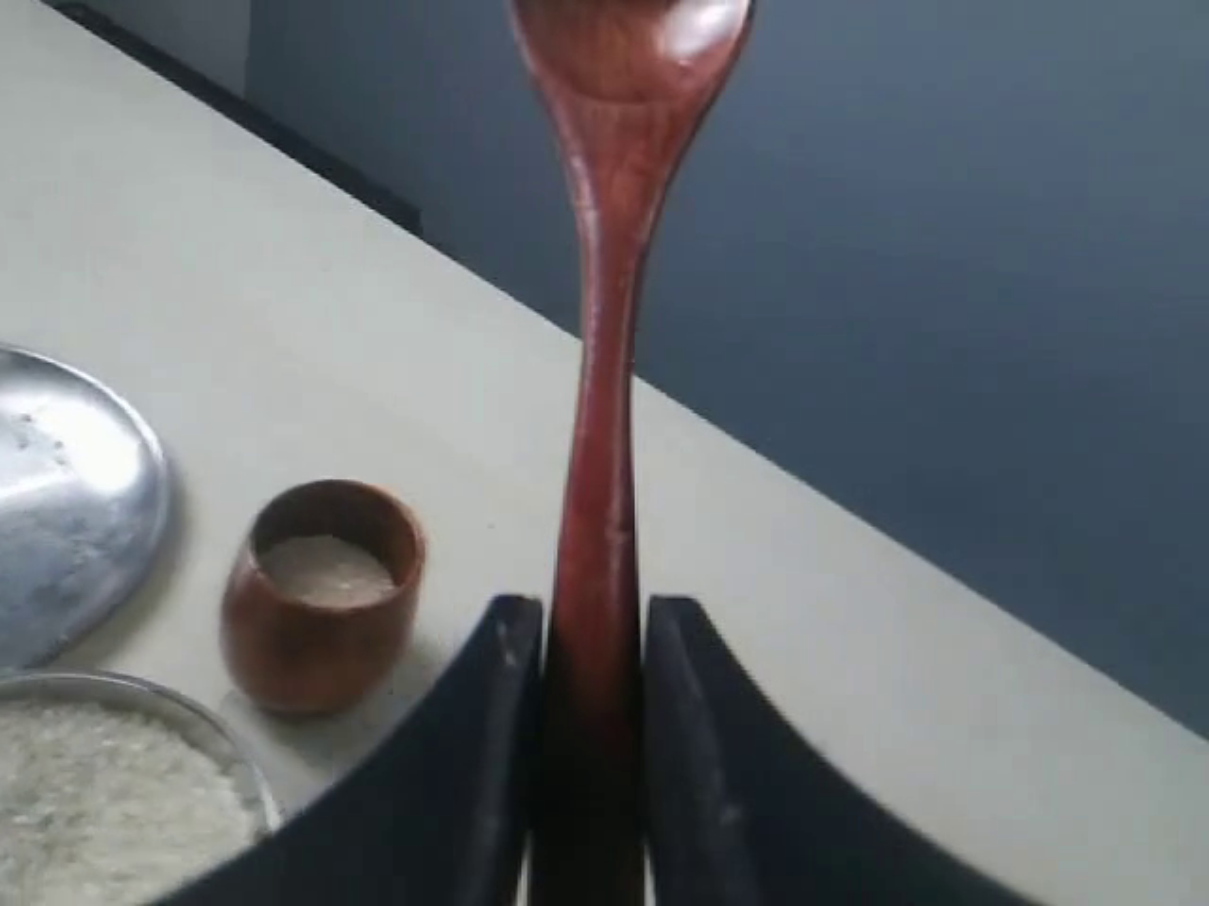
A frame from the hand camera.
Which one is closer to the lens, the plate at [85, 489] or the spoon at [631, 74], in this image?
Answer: The spoon sits closer.
